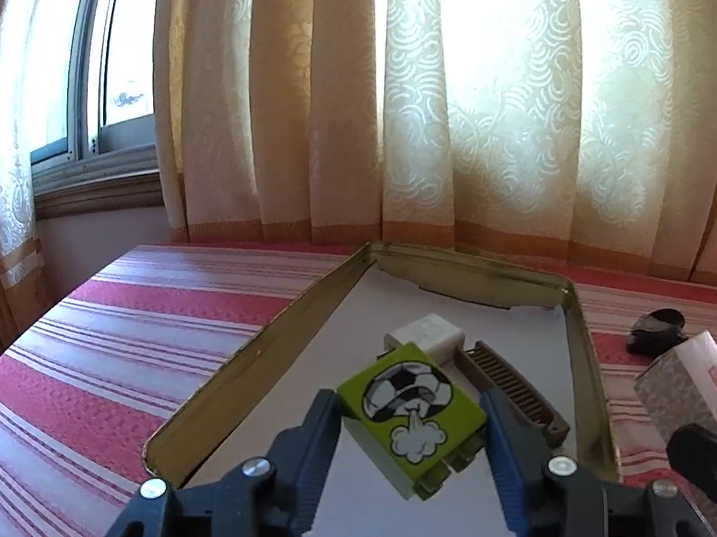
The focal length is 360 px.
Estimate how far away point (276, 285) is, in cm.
35.9
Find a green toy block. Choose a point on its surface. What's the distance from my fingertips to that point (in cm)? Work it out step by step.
Where the fingertips would meet: pixel (407, 400), depth ≈ 13.1 cm
Green toy block: pixel (413, 423), depth ≈ 10.2 cm
Forward = object depth − fingertip depth = 10.2 − 13.1 = -2.9 cm
Right of the fingertips ≈ 0.2 cm
Down from the fingertips ≈ -0.1 cm
Total distance = √(forward² + right² + down²) = √((-2.9)² + 0.2² + (-0.1)²) = 2.9 cm
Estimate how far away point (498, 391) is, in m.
0.112
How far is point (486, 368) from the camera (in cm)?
23.7
